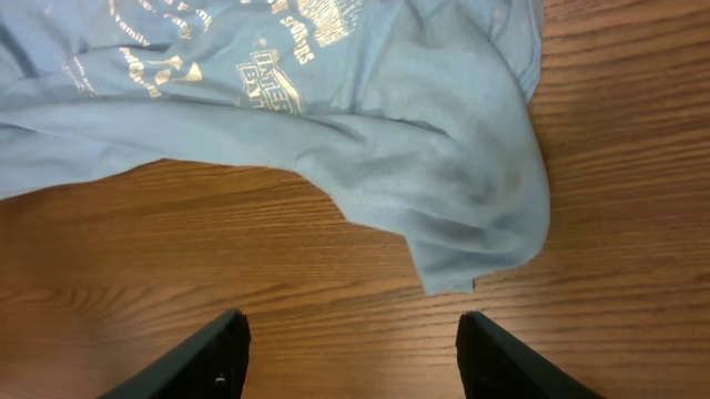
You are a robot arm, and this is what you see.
Ignoring sideways offset, the T-shirt seen at (361, 93) is ahead of the fingertips along the gripper's pointing direction by 19.7 cm.
I need to move sideways to line up with the T-shirt seen at (361, 93), and the move is 0.5 cm to the right.
